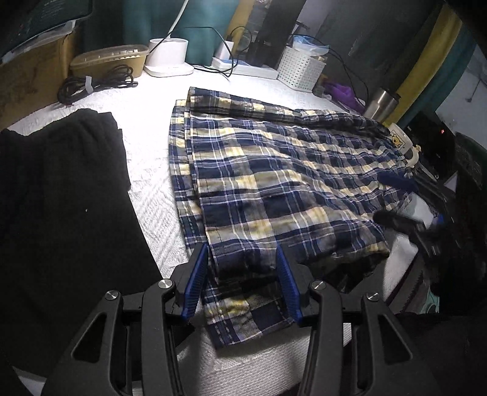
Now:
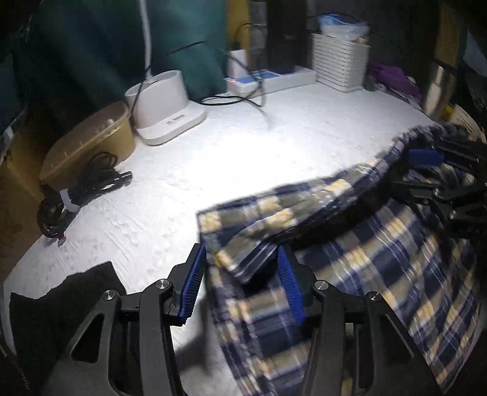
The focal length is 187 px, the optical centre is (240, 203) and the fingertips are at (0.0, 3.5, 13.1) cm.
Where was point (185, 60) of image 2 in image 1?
[194, 36]
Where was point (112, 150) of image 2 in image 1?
[131, 66]
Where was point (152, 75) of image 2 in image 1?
[170, 37]
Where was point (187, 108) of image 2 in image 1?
[183, 65]
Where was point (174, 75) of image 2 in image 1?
[184, 41]
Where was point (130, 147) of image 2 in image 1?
[139, 72]
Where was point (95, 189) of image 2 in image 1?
[112, 83]
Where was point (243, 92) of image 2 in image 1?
[221, 67]
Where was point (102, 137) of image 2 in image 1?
[129, 56]
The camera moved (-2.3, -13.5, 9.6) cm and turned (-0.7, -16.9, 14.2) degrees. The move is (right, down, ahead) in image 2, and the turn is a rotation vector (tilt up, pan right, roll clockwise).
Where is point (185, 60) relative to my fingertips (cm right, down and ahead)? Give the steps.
In image 1: (194, 36)
Lens distortion: too large to triangulate
Depth by eye ≈ 20.3 cm
Right of the camera ≈ -8.0 cm
Down from the camera ≈ -20.6 cm
Offset = (right, down, depth) - fingertips = (-8.0, -20.6, 20.3) - (0.0, 3.5, 13.1) = (-8.0, -24.1, 7.2) cm
Would closing now pinch that exact spot? no
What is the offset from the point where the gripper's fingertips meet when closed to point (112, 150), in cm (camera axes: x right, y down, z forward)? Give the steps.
In image 1: (131, 66)
Lens distortion: too large to triangulate
Depth by eye ≈ 18.3 cm
Right of the camera ≈ -15.7 cm
Down from the camera ≈ -6.5 cm
Offset = (right, down, depth) - fingertips = (-15.7, -6.5, 18.3) - (0.0, 3.5, 13.1) = (-15.7, -10.0, 5.2) cm
Would closing now pinch that exact spot? no
